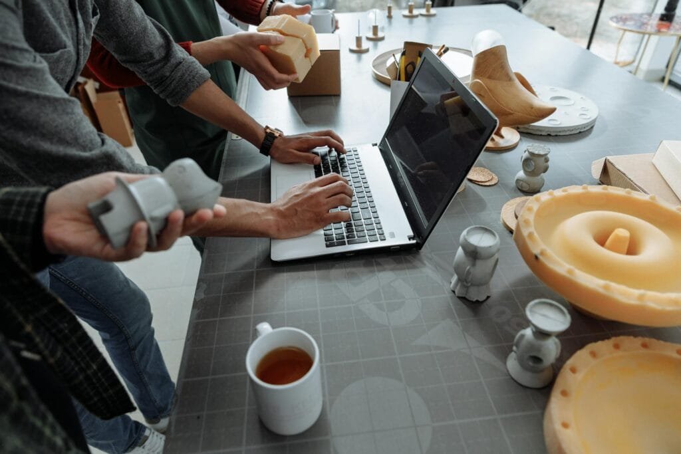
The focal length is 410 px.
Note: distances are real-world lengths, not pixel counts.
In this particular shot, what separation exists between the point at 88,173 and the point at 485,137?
2.00 ft

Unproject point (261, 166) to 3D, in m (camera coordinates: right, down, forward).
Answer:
(-0.21, -0.16, 1.10)

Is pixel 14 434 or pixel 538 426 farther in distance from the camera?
pixel 538 426

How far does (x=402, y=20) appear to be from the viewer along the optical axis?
6.76ft

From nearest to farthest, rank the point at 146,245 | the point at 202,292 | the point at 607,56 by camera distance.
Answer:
the point at 146,245
the point at 202,292
the point at 607,56

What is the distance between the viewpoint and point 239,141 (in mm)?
1210

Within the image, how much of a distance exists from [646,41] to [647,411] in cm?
333

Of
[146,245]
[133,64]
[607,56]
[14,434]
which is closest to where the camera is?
[14,434]

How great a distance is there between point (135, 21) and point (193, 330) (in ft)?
2.23

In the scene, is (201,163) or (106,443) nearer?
(106,443)

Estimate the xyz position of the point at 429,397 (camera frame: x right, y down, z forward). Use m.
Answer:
(0.13, 0.24, 0.58)

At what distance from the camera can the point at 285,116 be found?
133cm

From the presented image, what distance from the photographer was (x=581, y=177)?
1.00m

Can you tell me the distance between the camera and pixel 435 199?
0.76 metres

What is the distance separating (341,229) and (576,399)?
0.49 m

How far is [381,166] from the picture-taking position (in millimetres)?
1016

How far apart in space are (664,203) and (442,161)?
0.37 metres

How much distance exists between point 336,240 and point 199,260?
136 cm

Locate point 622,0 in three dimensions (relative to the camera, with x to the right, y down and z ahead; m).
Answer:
(2.45, -1.97, 3.60)

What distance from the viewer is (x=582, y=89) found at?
4.53 ft

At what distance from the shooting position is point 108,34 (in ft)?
2.96

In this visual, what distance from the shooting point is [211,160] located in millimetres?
1324

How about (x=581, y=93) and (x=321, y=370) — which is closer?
(x=321, y=370)
